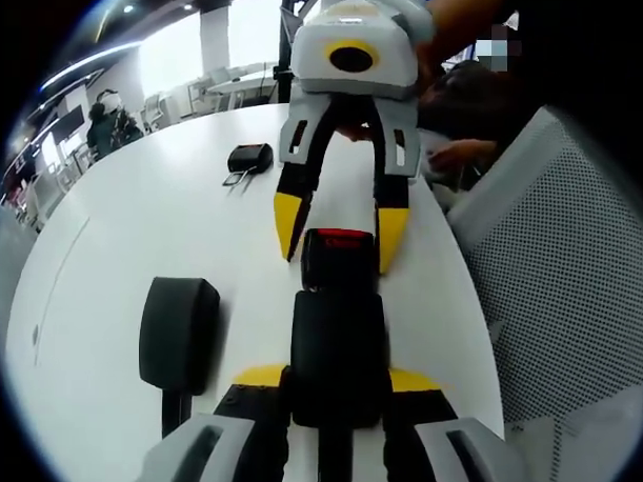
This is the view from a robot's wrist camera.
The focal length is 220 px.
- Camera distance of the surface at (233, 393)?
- 6.8 centimetres
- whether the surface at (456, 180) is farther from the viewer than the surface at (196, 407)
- yes
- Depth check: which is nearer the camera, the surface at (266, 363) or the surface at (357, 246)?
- the surface at (266, 363)
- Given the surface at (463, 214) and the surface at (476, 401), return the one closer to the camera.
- the surface at (476, 401)
